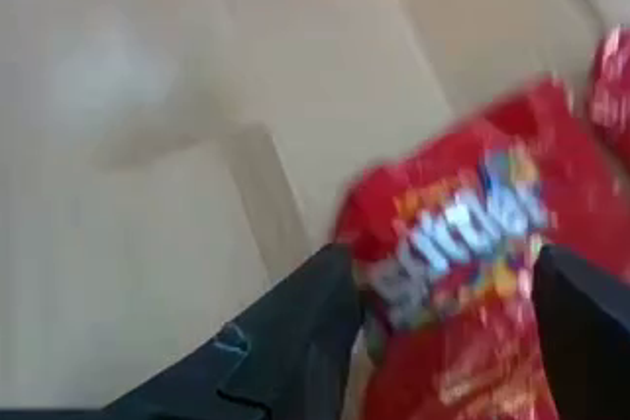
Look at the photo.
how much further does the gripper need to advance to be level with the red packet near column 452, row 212 24 millimeters
